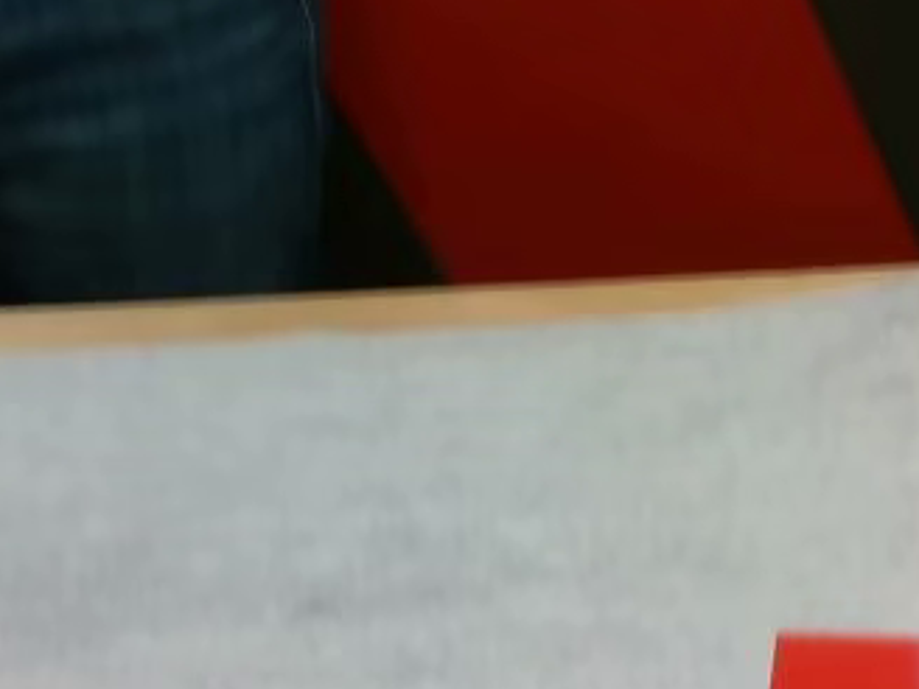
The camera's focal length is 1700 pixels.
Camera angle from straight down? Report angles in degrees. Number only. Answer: 61
